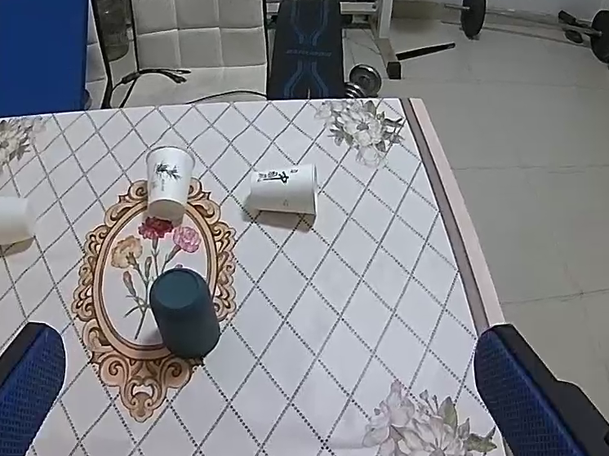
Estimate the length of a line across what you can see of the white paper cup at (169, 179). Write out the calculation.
Actual span ~ 10.5 cm
Edge pixels: (169, 221), (170, 147)
Apparent span = sqrt((170 - 169)**2 + (221 - 147)**2) = 74 px
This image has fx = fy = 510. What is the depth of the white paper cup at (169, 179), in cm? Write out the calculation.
Distance = focal length * actual span / apparent span = 510 * 10.5 / 74 = 72.4 cm
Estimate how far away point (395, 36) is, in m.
2.485
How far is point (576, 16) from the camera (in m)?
2.574
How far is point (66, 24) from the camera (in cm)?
127.5
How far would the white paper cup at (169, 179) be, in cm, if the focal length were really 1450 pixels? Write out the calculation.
Distance = focal length * actual span / apparent span = 1450 * 10.5 / 74 = 205.7 cm
